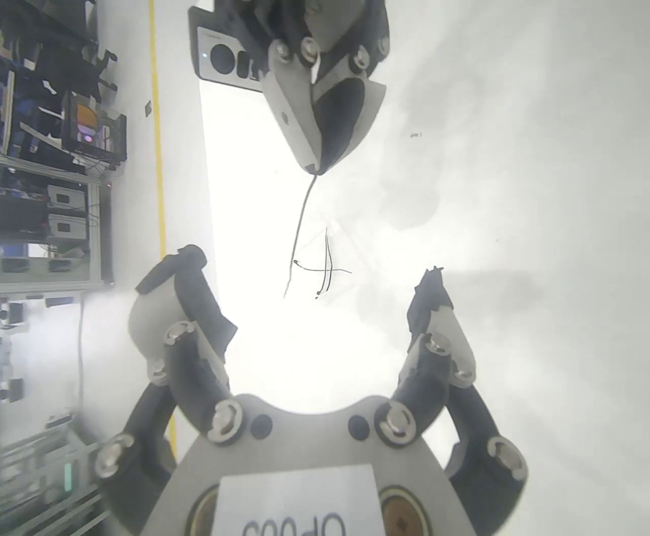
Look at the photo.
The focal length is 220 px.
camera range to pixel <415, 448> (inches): 2.1
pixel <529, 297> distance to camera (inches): 7.9
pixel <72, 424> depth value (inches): 122.3
